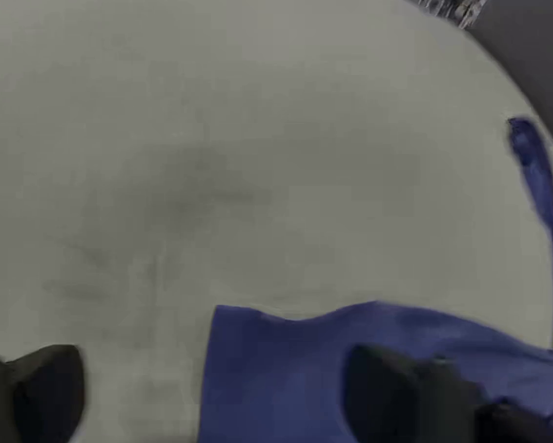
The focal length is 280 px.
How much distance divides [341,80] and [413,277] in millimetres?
203

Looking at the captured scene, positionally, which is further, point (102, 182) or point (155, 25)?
point (155, 25)

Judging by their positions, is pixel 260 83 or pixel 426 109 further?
pixel 426 109

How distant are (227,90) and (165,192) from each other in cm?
10.8

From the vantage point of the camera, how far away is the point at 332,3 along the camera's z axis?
420 millimetres

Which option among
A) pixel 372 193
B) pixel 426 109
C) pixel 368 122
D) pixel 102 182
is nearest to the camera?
pixel 102 182

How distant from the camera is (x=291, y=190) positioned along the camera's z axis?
182 millimetres

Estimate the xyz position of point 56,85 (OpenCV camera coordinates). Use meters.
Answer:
(-0.180, -0.119, 0.165)

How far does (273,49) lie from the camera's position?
10.36 inches

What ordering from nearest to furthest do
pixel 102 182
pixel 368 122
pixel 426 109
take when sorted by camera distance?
pixel 102 182
pixel 368 122
pixel 426 109

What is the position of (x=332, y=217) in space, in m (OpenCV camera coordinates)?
(0.037, -0.003, 0.182)

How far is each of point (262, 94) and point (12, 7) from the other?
0.483m

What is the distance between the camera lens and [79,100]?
165 millimetres

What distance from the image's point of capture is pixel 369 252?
179 millimetres

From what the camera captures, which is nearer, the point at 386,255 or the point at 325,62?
the point at 386,255

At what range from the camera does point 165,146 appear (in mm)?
168

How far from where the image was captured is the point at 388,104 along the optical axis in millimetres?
272

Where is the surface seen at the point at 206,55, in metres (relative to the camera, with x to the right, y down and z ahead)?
(-0.059, -0.158, 0.228)

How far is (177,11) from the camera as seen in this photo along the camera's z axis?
10.51 inches

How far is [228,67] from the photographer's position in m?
0.226

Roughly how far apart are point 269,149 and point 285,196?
38mm

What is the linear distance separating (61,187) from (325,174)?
7.11 inches

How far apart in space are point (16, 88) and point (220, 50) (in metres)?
0.203
